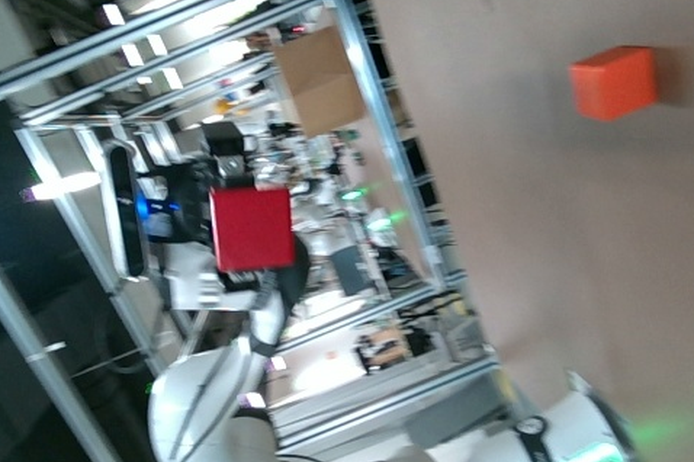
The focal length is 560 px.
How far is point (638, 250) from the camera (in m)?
0.638
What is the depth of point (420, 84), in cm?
127.4
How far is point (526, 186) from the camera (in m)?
0.892
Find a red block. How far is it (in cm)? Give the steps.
Pixel: (613, 83)
Opposite edges: (609, 50), (622, 115)
Size in the image = √((622 − 609)² + (115 − 50)²) = 66 px
Actual size ≈ 6.1 cm
Distance = focal length × actual size / size in the image = 560 × 6.1 / 66 = 51.8 cm
